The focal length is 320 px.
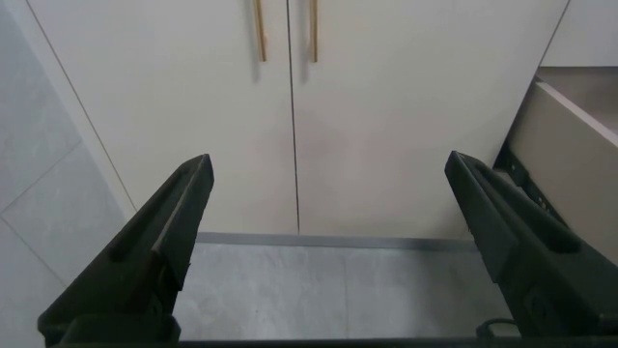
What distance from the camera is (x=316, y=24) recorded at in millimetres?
470

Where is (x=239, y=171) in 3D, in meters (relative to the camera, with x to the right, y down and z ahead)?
(-0.151, -0.010, 0.696)

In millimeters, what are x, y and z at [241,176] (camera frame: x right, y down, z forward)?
(-149, 1, 705)

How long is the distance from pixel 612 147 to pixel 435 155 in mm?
278

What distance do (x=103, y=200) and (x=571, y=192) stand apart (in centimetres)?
90.2

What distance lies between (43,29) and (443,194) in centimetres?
81.6

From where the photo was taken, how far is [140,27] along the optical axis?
499mm

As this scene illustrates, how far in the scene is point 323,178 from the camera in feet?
2.31

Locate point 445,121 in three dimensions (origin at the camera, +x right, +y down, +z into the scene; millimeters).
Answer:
(259, -103, 594)

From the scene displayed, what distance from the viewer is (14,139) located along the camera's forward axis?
1.670 ft

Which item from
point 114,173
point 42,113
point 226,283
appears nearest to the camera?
point 42,113

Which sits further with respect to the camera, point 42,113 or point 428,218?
point 428,218

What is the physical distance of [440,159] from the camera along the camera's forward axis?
653 millimetres

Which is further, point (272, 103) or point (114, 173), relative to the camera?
point (114, 173)

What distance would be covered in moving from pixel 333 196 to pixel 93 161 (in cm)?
53.4

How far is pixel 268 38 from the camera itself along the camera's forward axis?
50.8 cm

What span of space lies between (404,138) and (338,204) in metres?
0.23

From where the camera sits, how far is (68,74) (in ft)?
1.81

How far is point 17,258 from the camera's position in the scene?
0.53m

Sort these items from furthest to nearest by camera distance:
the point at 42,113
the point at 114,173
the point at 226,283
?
1. the point at 226,283
2. the point at 114,173
3. the point at 42,113

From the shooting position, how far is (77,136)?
2.067ft

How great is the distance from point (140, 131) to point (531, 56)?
0.72m

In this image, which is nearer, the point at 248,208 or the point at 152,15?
the point at 152,15
